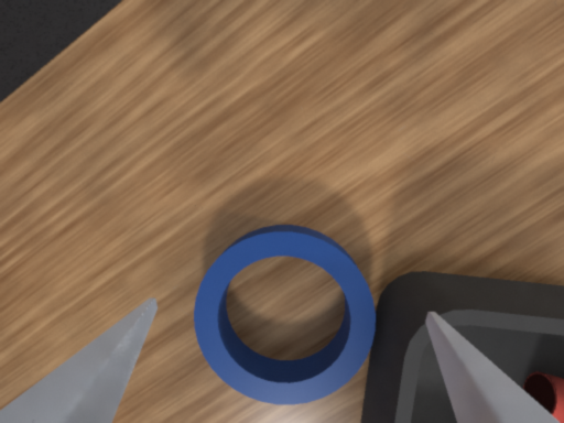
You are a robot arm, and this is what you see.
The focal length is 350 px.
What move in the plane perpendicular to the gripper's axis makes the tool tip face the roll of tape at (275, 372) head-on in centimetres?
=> 0.9 cm left, then 8.8 cm down
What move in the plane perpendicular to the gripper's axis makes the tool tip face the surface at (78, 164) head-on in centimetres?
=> 13.5 cm left, then 2.2 cm up
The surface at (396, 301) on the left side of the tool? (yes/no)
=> no
